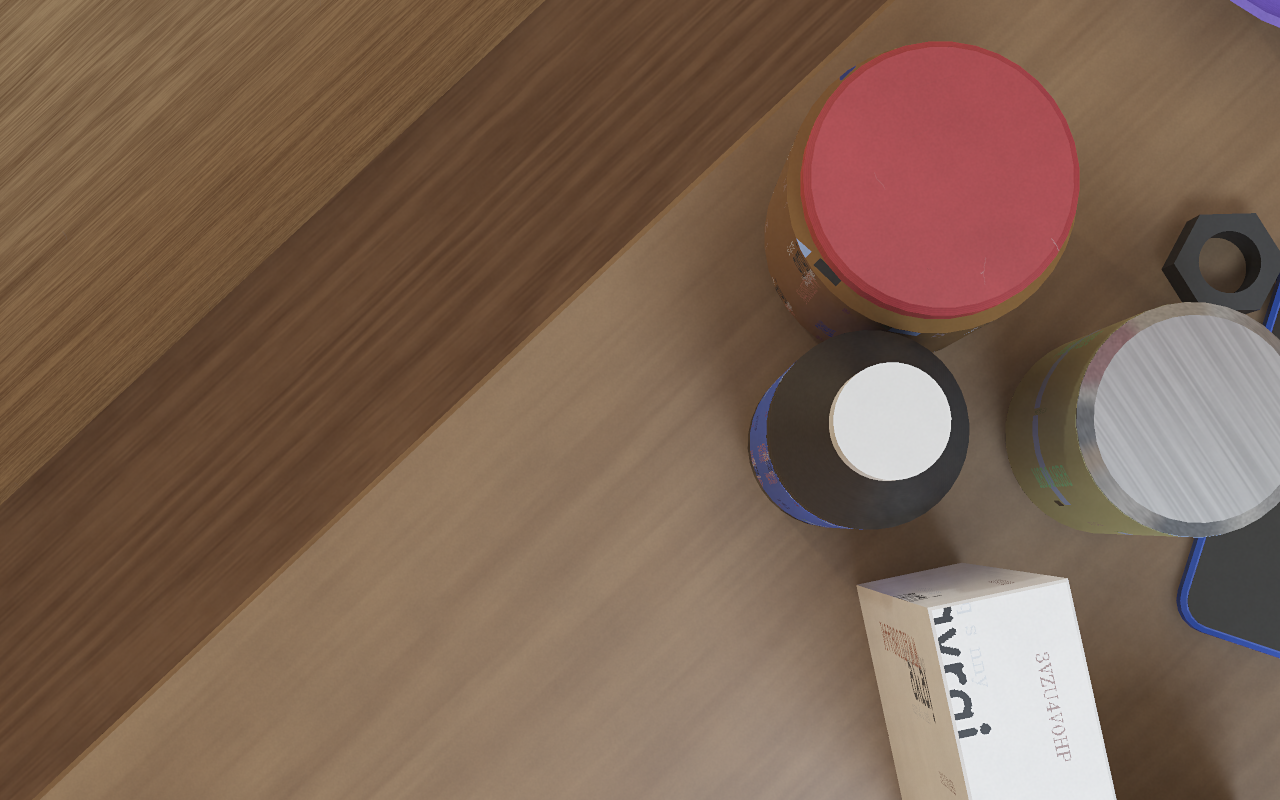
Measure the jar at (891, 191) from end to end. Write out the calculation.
Actual size: about 8.4 cm
Endpoints: (778, 180), (1075, 210)
Size in pixels = sqrt((1075 - 778)^2 + (210 - 180)^2) = 299 px
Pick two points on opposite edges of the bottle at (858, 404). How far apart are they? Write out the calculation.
Actual size: about 5.4 cm
Endpoints: (858, 331), (858, 528)
Size in pixels = 528 - 331 = 197 px
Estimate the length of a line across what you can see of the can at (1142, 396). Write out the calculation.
Actual size: about 6.2 cm
Endpoints: (1142, 313), (1142, 534)
Size in pixels = 534 - 313 = 221 px
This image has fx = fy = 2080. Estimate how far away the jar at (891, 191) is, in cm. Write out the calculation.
Depth = focal length * actual size / size in pixels = 2080 * 8.4 / 299 = 58.4 cm
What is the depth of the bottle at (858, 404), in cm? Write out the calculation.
Depth = focal length * actual size / size in pixels = 2080 * 5.4 / 197 = 57.0 cm
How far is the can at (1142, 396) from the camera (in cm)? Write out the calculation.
Depth = focal length * actual size / size in pixels = 2080 * 6.2 / 221 = 58.4 cm
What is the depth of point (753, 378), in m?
0.701
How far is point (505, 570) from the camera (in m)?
0.697
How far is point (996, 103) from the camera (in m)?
0.572
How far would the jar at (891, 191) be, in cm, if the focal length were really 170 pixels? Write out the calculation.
Depth = focal length * actual size / size in pixels = 170 * 8.4 / 299 = 4.8 cm
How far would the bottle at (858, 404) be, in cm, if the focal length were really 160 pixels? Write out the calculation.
Depth = focal length * actual size / size in pixels = 160 * 5.4 / 197 = 4.4 cm
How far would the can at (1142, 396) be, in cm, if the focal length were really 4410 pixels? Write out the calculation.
Depth = focal length * actual size / size in pixels = 4410 * 6.2 / 221 = 123.7 cm
